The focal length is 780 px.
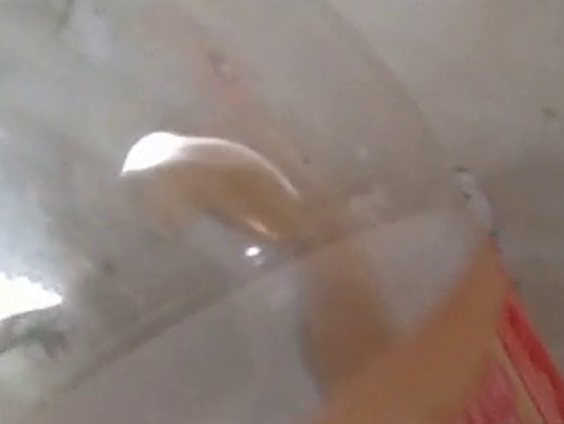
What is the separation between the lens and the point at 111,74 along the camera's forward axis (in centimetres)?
9.3

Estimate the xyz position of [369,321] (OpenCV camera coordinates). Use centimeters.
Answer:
(1.0, 1.3, 9.0)

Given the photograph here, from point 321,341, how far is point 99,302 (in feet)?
0.093

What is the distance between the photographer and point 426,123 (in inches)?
3.52

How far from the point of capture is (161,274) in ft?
0.317

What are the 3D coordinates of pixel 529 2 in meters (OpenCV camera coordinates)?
(0.027, -0.023, 0.086)

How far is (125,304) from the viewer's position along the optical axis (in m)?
0.098

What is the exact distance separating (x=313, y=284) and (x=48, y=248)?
0.033 m

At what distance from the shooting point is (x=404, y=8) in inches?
3.46

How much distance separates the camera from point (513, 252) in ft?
0.296

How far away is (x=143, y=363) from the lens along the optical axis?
3.81 inches

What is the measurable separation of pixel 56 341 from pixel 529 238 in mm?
60

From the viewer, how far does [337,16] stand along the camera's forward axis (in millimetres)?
89

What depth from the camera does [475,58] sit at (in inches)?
3.45

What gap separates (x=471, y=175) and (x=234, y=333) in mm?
34

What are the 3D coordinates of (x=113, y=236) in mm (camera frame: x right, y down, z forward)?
(-20, 3, 97)

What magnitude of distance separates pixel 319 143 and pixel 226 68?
1.3cm
